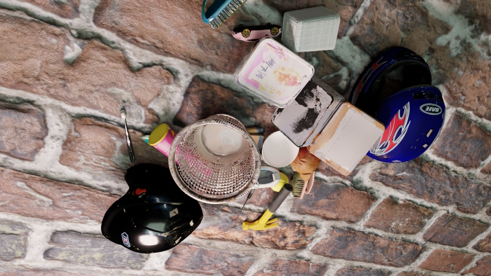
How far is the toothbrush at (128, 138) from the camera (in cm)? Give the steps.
Edges: (122, 108), (133, 162)
Real size parallel to the image plane ≈ 15.4 cm
Apparent size = √((133 − 122)² + (162 − 108)²) = 55 px
Focal length ≈ 350 px
Distance from the camera = focal length × real size / apparent size = 350 × 15.4 / 55 = 98.0 cm
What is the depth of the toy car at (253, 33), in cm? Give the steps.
Edges: (231, 34), (281, 31)
Real size parallel to the image plane ≈ 12.2 cm
Apparent size = √((281 − 231)² + (34 − 31)²) = 50 px
Distance from the camera = focal length × real size / apparent size = 350 × 12.2 / 50 = 85.4 cm
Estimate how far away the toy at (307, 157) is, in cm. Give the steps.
Edges: (321, 132), (299, 173)
Real size parallel to the image plane ≈ 14.6 cm
Apparent size = √((321 − 299)² + (173 − 132)²) = 47 px
Distance from the camera = focal length × real size / apparent size = 350 × 14.6 / 47 = 108.7 cm
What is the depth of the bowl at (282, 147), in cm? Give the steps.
Edges: (265, 139), (291, 162)
Real size parallel to the image plane ≈ 10.8 cm
Apparent size = √((291 − 265)² + (162 − 139)²) = 35 px
Distance from the camera = focal length × real size / apparent size = 350 × 10.8 / 35 = 108.0 cm
